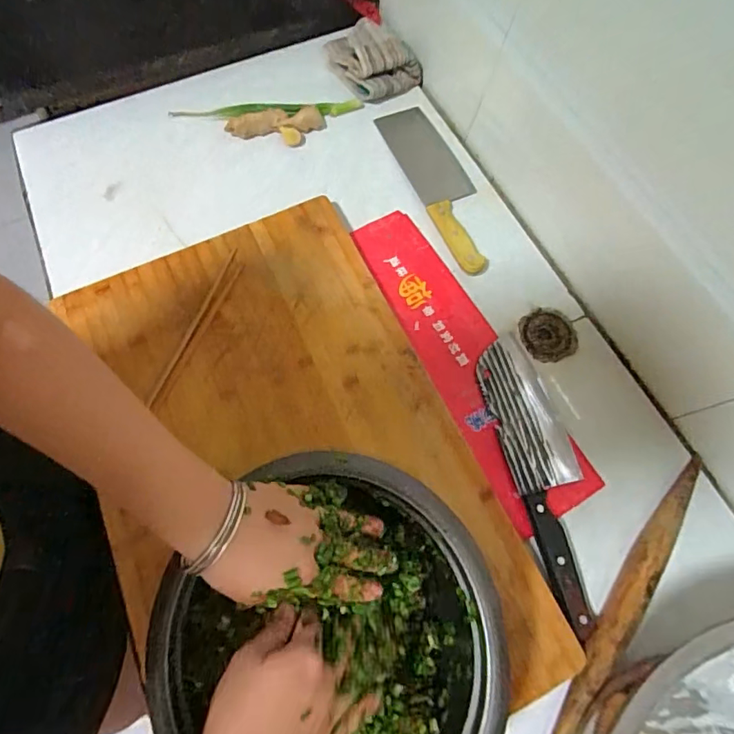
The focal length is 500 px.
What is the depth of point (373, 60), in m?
0.764
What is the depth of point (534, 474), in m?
0.530
